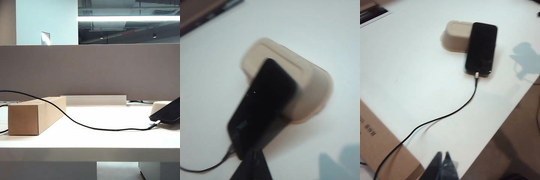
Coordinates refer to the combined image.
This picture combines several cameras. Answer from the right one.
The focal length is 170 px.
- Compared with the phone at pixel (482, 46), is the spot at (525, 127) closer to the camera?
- no
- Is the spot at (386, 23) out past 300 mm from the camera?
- yes
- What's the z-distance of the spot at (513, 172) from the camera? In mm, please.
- Depth: 1078 mm.
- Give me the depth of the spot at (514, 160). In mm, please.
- 1118 mm or so.
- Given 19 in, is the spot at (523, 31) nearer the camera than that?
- no
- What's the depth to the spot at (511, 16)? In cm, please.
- 69.6 cm, roughly.
